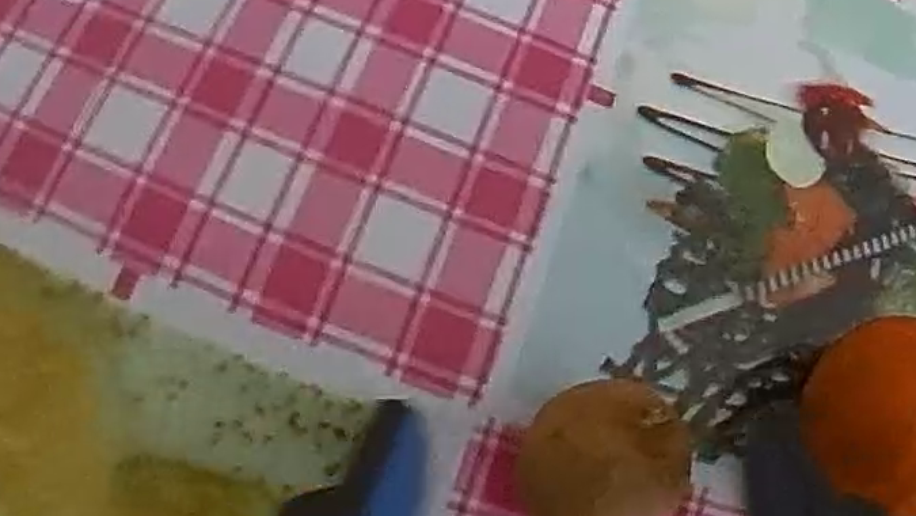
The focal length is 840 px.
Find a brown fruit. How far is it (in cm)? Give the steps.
Position in the image: (601, 463)
Edges: (517, 464), (690, 464)
Apparent span = 690 - 517 = 173 px
True span ≈ 2.5 cm
Depth = focal length * true span / apparent span = 840 * 2.5 / 173 = 12.1 cm
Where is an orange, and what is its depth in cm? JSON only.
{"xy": [896, 408], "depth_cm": 12.2}
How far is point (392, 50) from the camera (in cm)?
14.7
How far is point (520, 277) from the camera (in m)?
0.141
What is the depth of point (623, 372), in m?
0.140
